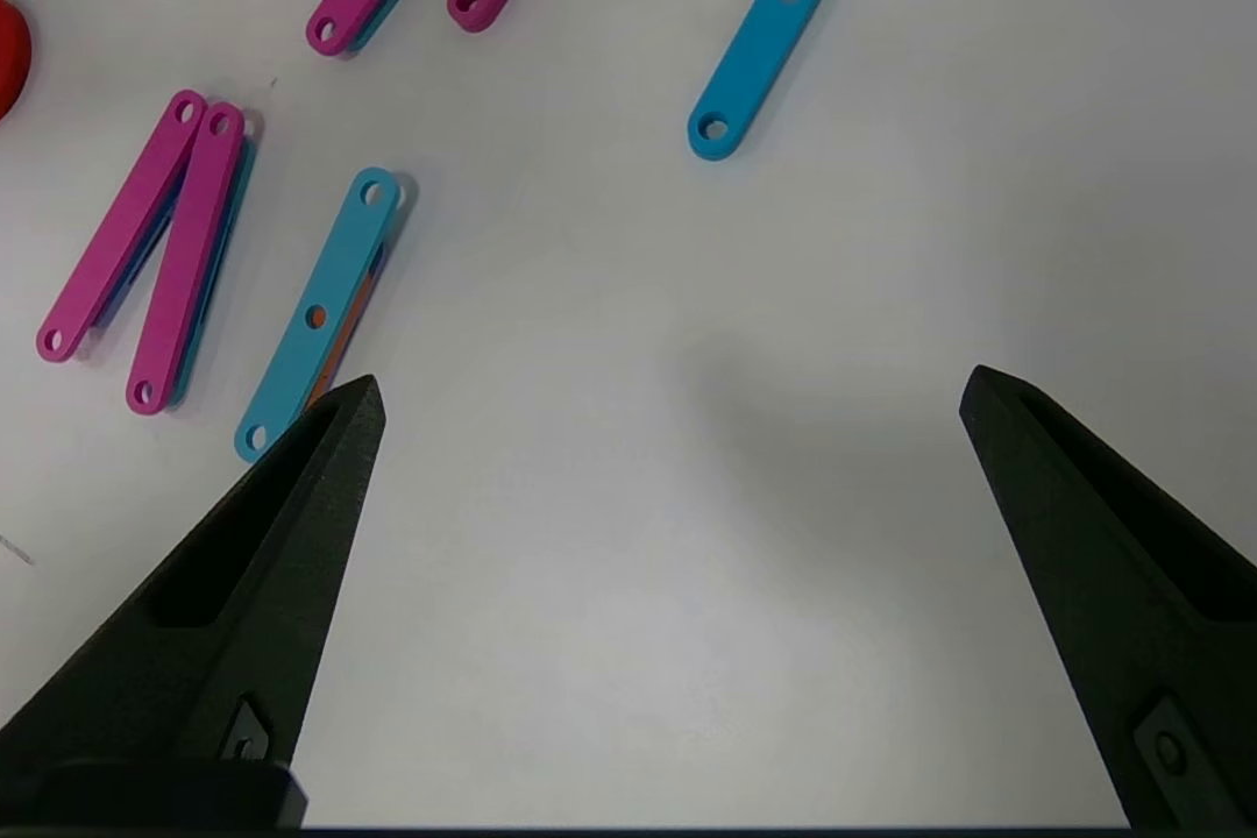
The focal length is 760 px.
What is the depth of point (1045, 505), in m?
0.102
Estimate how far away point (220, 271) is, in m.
0.310
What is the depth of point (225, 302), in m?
0.308
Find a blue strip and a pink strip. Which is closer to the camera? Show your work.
Blue strip: pixel (766, 38), depth ≈ 24.4 cm
Pink strip: pixel (89, 289), depth ≈ 31.6 cm
Depths: 24.4 < 31.6
Closer: blue strip
